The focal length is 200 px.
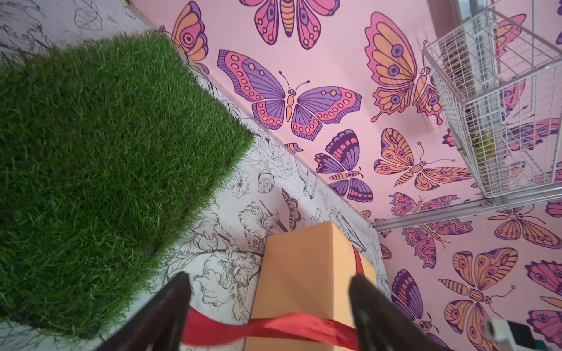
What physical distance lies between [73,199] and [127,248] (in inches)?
2.40

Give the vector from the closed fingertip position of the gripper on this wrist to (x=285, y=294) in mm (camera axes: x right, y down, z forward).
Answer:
(20, 110, 180)

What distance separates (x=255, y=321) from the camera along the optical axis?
28.3 cm

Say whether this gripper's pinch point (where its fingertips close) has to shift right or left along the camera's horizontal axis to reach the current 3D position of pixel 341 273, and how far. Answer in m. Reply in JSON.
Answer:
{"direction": "right", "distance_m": 0.091}

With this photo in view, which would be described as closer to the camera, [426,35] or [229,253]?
[229,253]

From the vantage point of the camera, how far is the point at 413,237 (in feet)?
2.610

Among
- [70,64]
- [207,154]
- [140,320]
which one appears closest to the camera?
[140,320]

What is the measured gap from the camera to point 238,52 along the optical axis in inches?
15.00

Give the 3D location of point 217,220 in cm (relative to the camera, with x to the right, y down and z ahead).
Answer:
(-8.4, 7.1, 30.9)

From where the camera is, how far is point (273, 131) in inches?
20.78

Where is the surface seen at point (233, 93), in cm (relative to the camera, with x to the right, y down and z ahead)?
(-8.4, -16.1, 43.0)

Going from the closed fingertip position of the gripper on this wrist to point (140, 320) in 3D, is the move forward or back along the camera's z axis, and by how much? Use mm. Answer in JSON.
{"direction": "back", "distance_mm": 28}

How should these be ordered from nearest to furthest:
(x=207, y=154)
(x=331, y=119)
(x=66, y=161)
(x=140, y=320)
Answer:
(x=140, y=320)
(x=66, y=161)
(x=207, y=154)
(x=331, y=119)

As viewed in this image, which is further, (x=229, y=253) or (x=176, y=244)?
(x=229, y=253)

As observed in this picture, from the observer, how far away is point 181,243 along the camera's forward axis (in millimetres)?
259

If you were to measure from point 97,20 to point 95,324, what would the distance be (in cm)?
35.3

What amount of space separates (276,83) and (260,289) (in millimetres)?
374

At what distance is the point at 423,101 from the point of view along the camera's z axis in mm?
447

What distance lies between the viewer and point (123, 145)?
0.712 feet

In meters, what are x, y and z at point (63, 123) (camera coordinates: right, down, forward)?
(-0.193, -0.043, 0.183)

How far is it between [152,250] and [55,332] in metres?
0.079

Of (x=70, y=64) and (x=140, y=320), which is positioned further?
(x=70, y=64)

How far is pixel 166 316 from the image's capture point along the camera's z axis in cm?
7.0

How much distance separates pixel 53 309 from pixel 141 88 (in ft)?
0.745

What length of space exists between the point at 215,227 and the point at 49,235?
175 millimetres

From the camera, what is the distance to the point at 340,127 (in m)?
0.515

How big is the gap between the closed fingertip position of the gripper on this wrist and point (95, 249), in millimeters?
177
